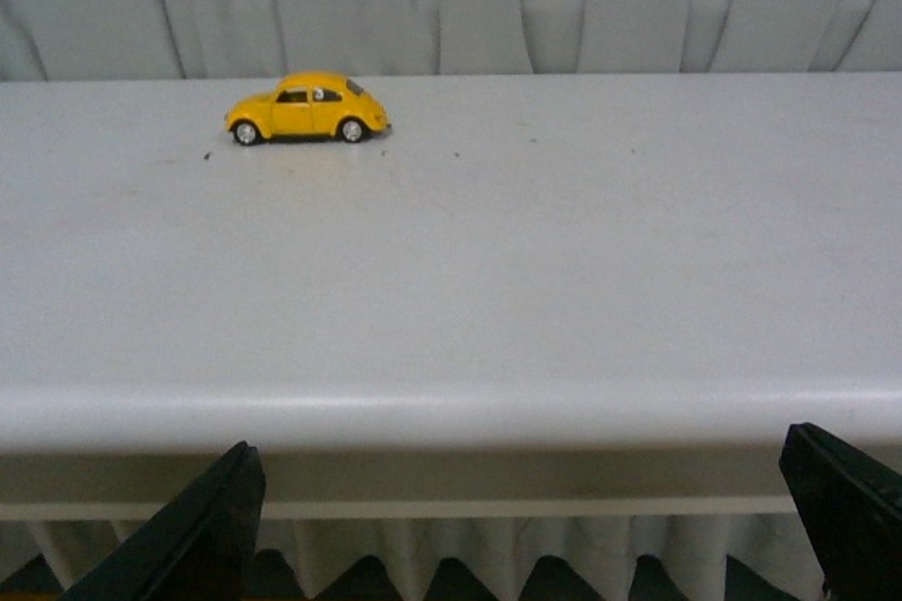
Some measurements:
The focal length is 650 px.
### What's the overall length of the toy @ (309, 103)?
[A] 4.4 inches
[B] 2.4 inches
[C] 1.3 inches
A

### For a two-finger grasp, how wide is the toy @ (309, 103)?
[A] 0.9 inches
[B] 1.8 inches
B

### What's the depth of the toy @ (309, 103) in this frame?
[A] 18.6 inches
[B] 11.1 inches
[C] 6.6 inches
A

